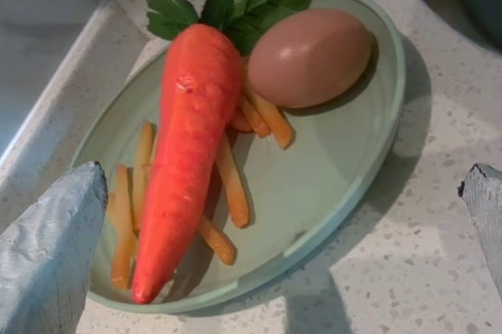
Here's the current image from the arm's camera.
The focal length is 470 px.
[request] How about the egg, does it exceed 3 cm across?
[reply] Yes
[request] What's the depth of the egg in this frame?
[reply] 21.5 cm from the camera.
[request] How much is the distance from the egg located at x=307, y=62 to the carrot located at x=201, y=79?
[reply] Looks like 5.3 cm.
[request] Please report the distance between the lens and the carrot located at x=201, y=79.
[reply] Estimated at 23.3 cm.
